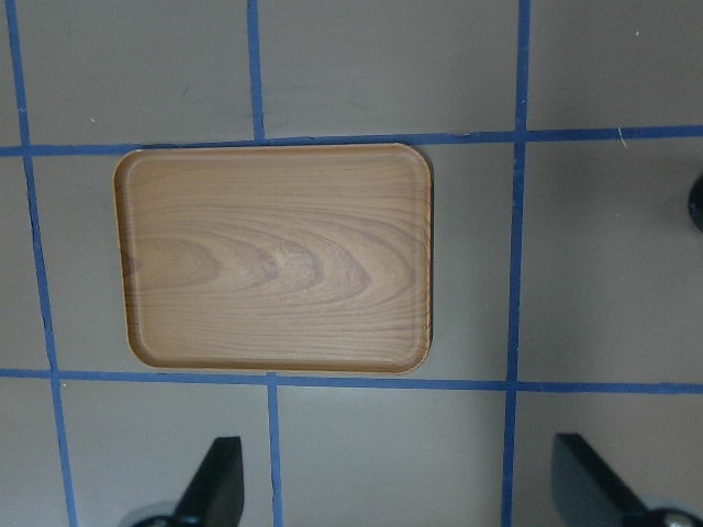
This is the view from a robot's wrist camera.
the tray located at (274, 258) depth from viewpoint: 50 cm
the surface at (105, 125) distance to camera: 50 cm
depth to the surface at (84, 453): 56 cm
